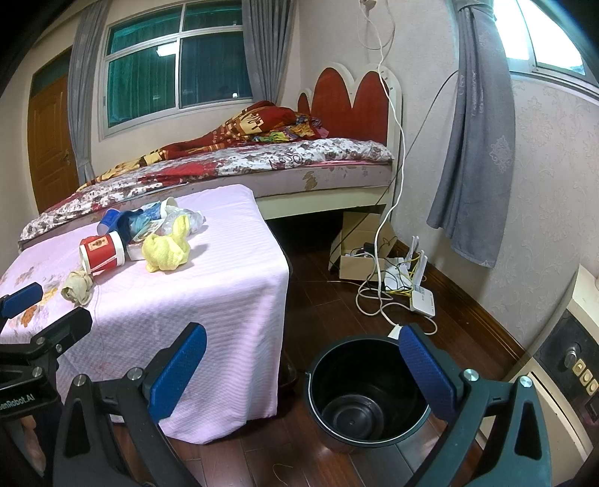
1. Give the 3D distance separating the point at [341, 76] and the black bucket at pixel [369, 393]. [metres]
A straight line from the point at [341, 76] to the black bucket at pixel [369, 393] would be 1.665m long.
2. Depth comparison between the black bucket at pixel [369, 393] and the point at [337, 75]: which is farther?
Out of the black bucket at pixel [369, 393] and the point at [337, 75], the one further from the camera is the point at [337, 75].
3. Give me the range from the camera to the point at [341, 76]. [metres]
The camera is separated from the point at [341, 76] by 1.139m.
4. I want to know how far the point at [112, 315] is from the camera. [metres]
Looking through the camera, the point at [112, 315] is about 0.250m away.
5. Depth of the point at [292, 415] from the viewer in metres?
The range from the camera to the point at [292, 415] is 0.513m.
